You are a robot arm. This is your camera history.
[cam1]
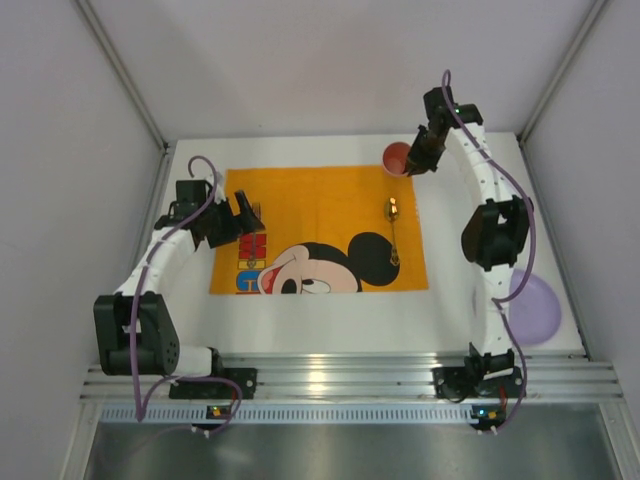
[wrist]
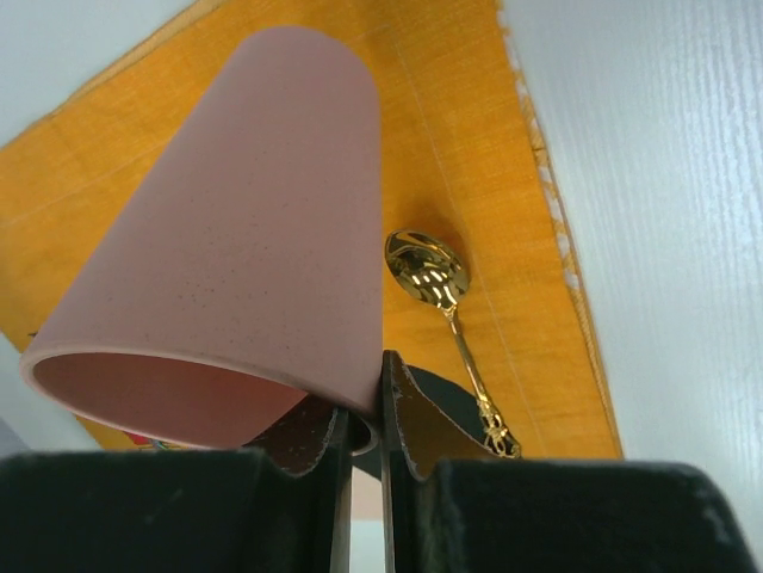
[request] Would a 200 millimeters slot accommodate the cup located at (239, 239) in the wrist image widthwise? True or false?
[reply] true
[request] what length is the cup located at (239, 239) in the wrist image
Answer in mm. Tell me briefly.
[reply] I make the cup located at (239, 239) in the wrist image about 130 millimeters.
